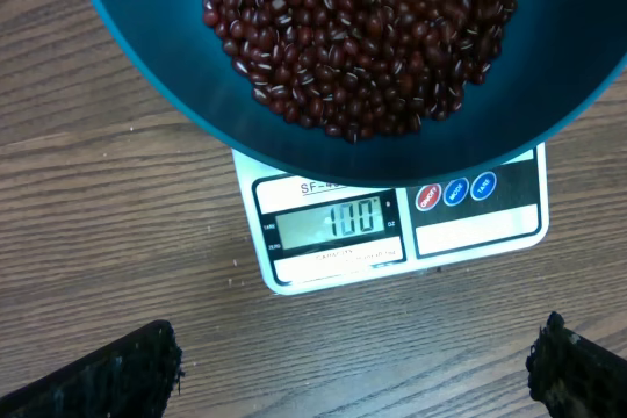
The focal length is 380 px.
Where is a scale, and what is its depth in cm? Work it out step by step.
Position in the image: (340, 236)
Edge pixels: (249, 223), (547, 216)
Span in the image = sqrt((547 - 249)^2 + (223 - 216)^2) = 298 px
Real span: about 15.3 cm
Depth = focal length * real span / span in the image = 380 * 15.3 / 298 = 19.5 cm
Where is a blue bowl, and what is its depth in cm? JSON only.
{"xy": [573, 38], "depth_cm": 12.7}
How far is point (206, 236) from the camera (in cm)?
20.3
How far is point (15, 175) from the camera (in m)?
0.194
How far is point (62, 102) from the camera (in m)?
0.192
